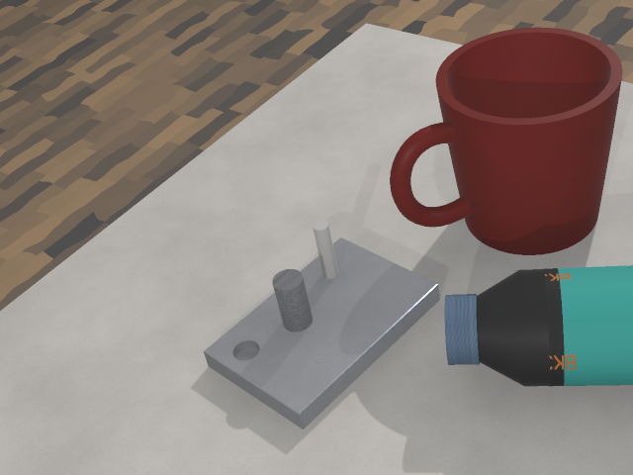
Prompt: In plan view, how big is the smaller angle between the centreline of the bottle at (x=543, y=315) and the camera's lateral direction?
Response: approx. 7 deg

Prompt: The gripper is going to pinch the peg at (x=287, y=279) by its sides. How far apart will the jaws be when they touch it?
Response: approx. 1.4cm

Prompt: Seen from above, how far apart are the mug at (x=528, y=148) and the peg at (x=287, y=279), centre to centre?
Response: approx. 14.0cm

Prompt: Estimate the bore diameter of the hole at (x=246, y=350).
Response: approx. 1.3cm

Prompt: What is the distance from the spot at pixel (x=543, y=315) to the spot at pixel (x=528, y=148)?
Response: approx. 8.3cm

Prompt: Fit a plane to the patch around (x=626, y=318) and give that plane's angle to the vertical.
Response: approx. 52 deg

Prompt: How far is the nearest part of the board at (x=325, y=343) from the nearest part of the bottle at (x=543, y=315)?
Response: approx. 2.4cm

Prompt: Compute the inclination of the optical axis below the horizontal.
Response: approx. 39 deg

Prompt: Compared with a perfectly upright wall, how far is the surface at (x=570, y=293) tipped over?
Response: approx. 79 deg

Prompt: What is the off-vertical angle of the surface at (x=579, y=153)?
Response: approx. 5 deg

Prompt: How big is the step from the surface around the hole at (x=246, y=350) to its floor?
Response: approx. 0.5cm

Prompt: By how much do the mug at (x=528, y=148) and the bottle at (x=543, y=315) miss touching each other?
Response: approx. 4.5cm

